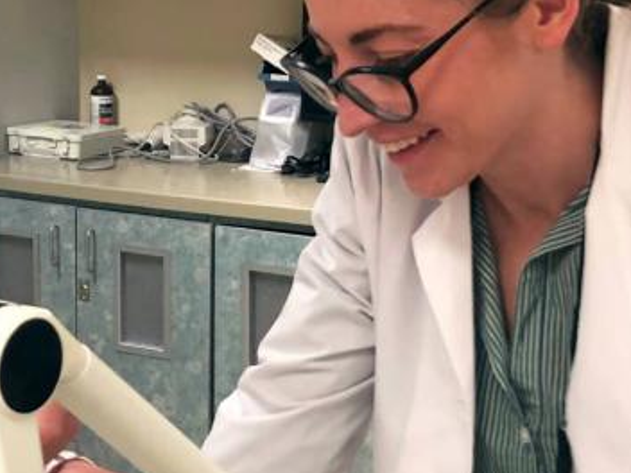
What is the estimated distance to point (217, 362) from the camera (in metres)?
3.34

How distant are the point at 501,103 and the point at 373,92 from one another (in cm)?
12

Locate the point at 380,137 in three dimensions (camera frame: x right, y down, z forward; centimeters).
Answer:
(6, -9, 134)

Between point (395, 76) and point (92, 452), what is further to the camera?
point (92, 452)

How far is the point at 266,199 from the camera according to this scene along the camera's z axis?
3.24m

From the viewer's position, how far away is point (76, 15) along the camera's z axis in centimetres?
414

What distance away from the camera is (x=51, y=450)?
814mm

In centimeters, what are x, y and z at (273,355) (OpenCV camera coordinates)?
(-4, 12, 148)

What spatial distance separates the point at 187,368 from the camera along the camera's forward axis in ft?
11.1

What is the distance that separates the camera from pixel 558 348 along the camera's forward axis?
4.56 ft

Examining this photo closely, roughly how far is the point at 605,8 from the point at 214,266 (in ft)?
6.28

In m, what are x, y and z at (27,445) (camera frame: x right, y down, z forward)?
(-0.13, 0.10, 0.65)

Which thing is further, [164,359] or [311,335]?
[164,359]

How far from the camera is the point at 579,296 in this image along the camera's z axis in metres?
1.37

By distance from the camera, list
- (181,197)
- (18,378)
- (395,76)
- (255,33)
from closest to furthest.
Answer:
(18,378)
(395,76)
(181,197)
(255,33)

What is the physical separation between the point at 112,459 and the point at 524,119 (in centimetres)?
230

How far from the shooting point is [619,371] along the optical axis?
1322 mm

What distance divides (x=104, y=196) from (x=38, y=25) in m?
0.83

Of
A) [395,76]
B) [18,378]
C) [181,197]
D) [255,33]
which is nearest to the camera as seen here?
[18,378]

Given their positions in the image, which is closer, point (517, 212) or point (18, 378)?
point (18, 378)

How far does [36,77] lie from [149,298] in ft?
3.02

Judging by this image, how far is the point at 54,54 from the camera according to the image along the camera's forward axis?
4.06 meters

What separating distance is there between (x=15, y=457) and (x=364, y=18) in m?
0.72
